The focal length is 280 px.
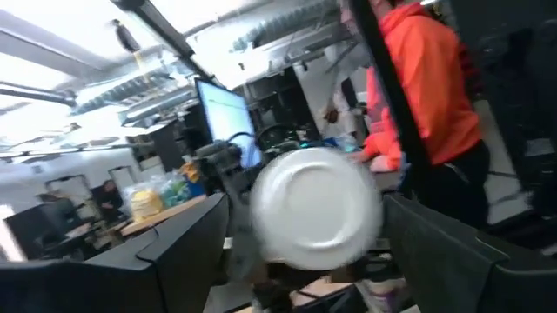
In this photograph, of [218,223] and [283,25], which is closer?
[218,223]

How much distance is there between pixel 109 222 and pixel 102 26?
104.92 inches

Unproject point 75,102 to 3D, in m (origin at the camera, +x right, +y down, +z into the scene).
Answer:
(-3.128, -0.869, 4.252)

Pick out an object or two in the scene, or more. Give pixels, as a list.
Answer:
- white lid (315,207)

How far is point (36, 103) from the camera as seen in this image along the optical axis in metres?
4.051

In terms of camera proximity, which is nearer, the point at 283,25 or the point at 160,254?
the point at 160,254

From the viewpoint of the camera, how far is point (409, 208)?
90mm

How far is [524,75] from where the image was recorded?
1.736 feet

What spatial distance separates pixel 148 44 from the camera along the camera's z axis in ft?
12.528

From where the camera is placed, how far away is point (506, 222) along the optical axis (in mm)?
593

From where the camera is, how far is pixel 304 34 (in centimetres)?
467.9

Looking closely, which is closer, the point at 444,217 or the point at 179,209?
the point at 444,217

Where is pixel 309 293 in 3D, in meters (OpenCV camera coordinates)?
(0.065, 0.301, 0.629)

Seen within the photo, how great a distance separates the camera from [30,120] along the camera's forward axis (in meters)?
4.247

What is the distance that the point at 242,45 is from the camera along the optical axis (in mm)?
4348

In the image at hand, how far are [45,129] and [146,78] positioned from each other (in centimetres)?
181.4

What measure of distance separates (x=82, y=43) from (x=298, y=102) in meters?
3.121

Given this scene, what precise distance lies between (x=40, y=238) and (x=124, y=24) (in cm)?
280.7
